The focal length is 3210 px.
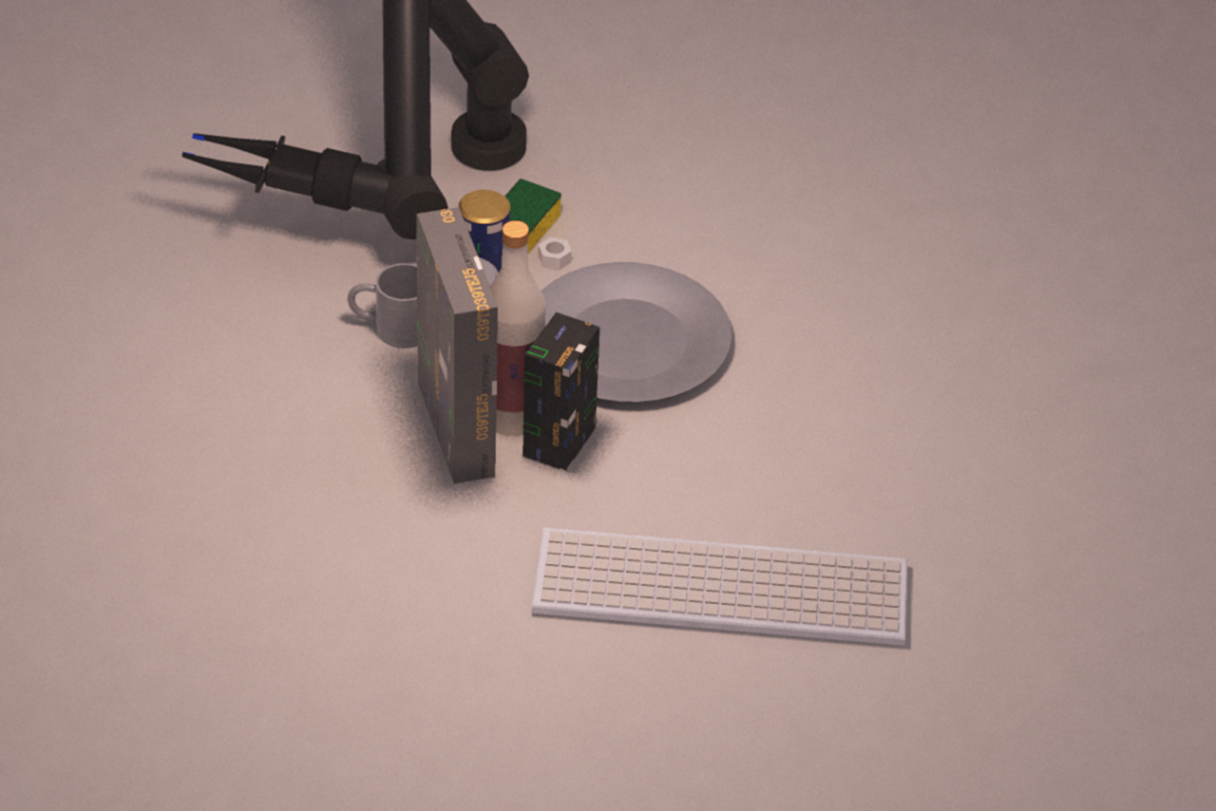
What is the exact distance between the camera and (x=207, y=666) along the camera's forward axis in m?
3.652

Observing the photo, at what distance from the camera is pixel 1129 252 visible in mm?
4235

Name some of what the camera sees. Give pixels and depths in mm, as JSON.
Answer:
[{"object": "box", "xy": [560, 391], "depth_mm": 3813}, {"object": "mug", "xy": [392, 305], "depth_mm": 4003}]

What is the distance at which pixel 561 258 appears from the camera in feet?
13.645

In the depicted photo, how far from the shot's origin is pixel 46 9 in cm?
453.9

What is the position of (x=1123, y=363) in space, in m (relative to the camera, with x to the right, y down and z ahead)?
(0.655, -0.054, 4.077)

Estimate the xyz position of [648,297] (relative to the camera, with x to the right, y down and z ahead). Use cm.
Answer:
(5.2, -13.9, 412.8)

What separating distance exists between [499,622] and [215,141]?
2.693 ft

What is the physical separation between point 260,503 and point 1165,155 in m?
1.377

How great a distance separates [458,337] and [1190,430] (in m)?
0.947

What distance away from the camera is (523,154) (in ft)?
14.207

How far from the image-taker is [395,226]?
4071 millimetres

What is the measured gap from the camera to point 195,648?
3.671 meters

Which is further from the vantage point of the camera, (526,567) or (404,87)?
(404,87)

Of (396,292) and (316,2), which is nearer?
(396,292)

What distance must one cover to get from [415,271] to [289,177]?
0.206 metres

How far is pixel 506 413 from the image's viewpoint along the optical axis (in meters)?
3.916
